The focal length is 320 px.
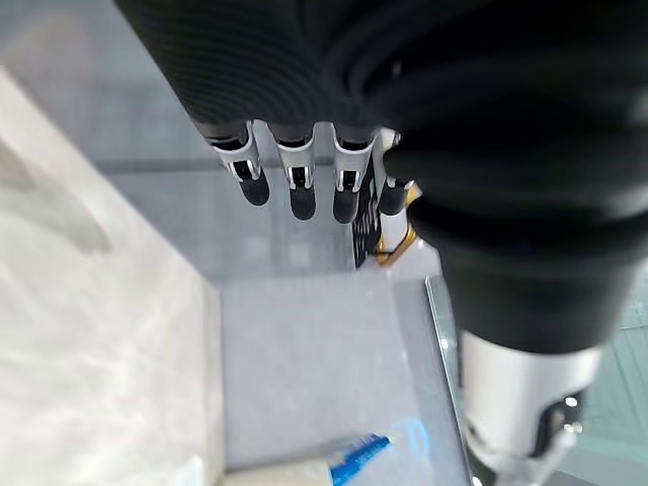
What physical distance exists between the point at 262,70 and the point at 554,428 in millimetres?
118

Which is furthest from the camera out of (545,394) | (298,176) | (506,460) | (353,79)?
(298,176)

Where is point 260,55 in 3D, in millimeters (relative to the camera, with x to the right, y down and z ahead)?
(-14, -43, 64)

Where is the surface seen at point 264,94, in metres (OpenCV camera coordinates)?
(-0.015, -0.040, 0.074)

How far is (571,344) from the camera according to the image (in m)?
0.075

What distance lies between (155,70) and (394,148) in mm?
645

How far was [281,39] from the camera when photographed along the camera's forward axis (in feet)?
0.197

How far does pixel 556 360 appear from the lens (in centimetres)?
7.8

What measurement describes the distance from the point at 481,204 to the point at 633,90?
0.026 metres

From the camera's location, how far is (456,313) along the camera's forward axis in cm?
8.9

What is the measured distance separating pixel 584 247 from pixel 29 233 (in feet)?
0.580

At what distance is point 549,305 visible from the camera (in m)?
0.070

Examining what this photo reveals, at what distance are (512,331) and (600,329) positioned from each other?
0.019 metres

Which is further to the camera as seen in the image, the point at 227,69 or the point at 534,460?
the point at 534,460

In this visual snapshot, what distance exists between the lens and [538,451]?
9.3 centimetres

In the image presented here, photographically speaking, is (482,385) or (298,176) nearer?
(482,385)

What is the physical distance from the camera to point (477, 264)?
0.070m

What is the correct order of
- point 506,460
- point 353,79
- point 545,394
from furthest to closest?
point 506,460 → point 545,394 → point 353,79

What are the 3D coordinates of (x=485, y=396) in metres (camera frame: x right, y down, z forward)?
(0.047, 0.040, 0.095)

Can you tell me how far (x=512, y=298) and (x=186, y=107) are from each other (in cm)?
9.7

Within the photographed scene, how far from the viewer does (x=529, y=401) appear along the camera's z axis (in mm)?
86

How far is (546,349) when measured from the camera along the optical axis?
0.251 feet

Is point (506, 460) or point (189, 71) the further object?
point (506, 460)
